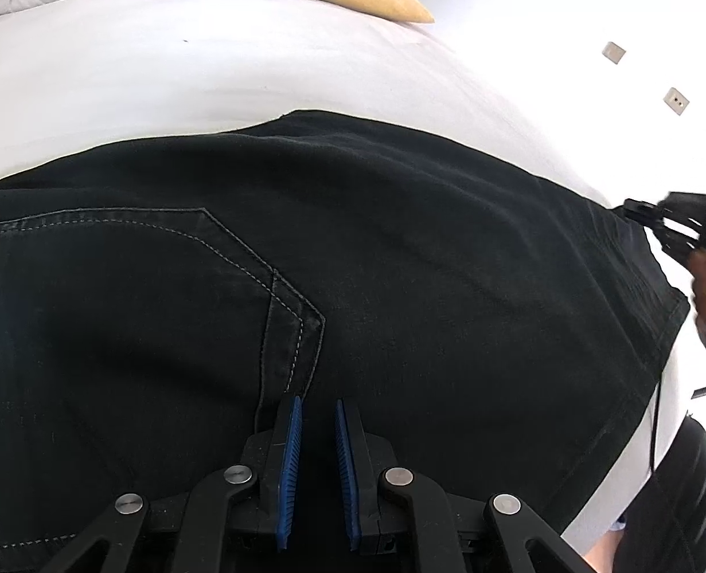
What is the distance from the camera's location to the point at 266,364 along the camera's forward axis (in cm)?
11.6

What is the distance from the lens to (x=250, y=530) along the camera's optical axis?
5.6cm

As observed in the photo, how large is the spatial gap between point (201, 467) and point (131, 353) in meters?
0.04

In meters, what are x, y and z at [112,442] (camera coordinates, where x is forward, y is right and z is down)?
(0.087, -0.076, 0.049)

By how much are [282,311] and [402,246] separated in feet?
0.21

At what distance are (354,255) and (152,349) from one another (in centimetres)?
8.7

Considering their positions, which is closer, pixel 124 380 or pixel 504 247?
pixel 124 380

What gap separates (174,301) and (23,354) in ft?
0.21

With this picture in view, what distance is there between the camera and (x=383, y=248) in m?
0.15

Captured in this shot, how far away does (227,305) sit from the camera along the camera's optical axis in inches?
4.71

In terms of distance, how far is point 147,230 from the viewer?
122mm

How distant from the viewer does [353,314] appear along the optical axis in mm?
133

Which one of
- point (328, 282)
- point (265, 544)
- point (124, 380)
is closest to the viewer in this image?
point (265, 544)

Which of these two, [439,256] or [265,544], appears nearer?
[265,544]

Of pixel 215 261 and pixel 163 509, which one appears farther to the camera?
pixel 215 261

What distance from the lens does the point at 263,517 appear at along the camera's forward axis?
0.06 metres

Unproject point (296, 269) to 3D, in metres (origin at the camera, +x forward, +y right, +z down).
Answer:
(0.136, -0.021, -0.007)

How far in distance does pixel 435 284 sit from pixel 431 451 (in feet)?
0.23

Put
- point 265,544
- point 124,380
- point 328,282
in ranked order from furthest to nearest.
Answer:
point 328,282
point 124,380
point 265,544

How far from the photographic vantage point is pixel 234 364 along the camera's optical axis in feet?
0.36

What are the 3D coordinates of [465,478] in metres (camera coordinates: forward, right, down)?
(0.123, 0.047, 0.075)

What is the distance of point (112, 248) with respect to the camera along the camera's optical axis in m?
0.11

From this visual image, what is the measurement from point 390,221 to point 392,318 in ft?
0.16
